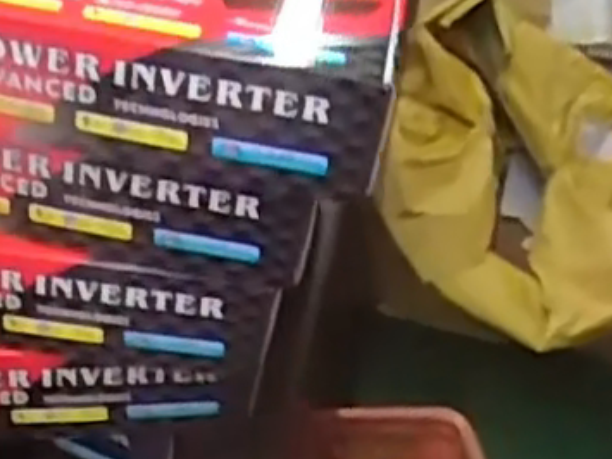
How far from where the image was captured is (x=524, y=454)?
6.210 ft

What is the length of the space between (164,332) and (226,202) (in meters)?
0.107

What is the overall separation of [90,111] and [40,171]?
0.065 metres

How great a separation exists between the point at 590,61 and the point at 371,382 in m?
0.709

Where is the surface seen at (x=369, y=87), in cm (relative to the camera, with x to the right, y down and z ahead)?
(3.2, -7.2, 57.5)

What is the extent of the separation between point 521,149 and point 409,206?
0.359 meters

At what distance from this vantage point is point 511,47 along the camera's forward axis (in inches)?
75.05

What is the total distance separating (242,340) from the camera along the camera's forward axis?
2.313 feet

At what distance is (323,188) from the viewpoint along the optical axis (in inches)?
24.49

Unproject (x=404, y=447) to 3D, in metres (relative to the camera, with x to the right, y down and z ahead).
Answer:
(0.132, 0.296, 1.565)

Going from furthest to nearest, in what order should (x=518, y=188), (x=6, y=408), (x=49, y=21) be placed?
1. (x=518, y=188)
2. (x=6, y=408)
3. (x=49, y=21)

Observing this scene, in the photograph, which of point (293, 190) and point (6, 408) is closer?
point (293, 190)

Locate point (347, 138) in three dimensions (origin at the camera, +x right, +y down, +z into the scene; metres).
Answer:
(0.021, -0.048, 0.595)

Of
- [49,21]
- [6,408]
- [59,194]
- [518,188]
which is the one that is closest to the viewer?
[49,21]

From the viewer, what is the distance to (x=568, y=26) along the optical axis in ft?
7.545

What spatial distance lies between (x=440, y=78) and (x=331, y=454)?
2.563ft

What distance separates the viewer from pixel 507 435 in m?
1.908

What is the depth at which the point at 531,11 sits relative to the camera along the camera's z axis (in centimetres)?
223.0

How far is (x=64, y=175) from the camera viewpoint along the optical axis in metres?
0.644

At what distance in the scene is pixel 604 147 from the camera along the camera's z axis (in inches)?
76.68

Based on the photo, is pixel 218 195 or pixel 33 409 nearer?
pixel 218 195

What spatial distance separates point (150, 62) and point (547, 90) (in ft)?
4.782
